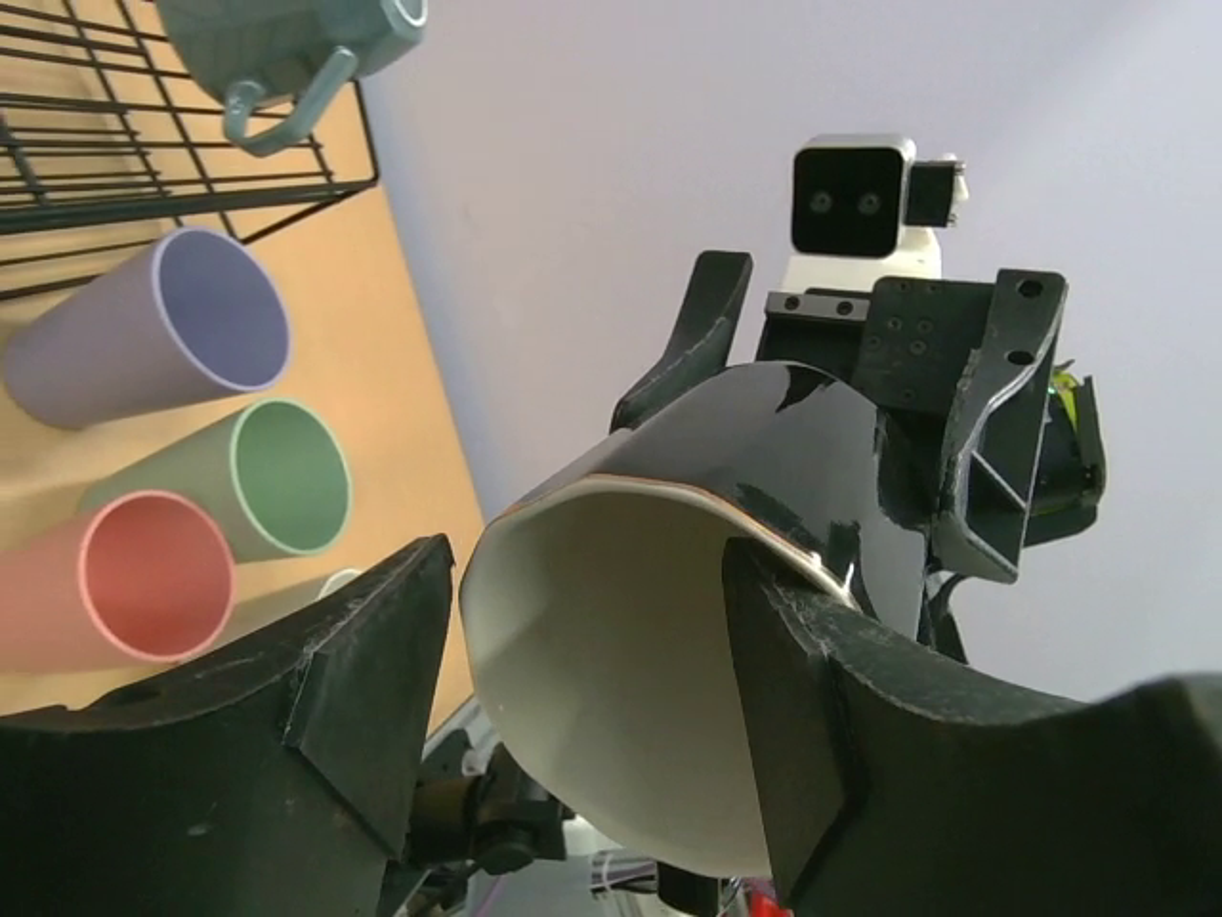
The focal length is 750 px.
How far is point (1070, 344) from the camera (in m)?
0.70
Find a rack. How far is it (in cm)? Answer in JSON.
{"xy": [117, 157], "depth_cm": 48.9}
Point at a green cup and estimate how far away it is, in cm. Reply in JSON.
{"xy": [264, 469], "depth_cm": 43.2}
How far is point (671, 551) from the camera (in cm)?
15.2
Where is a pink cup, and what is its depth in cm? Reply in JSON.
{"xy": [128, 581], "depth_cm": 37.2}
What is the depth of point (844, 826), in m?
0.07
